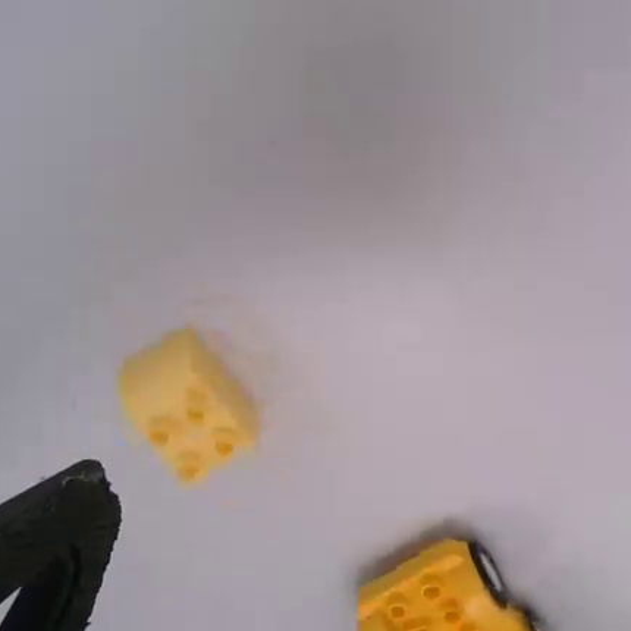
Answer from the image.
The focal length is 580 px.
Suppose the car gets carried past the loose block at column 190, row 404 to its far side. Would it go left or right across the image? left
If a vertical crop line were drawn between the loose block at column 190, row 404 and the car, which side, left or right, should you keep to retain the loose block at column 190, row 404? left
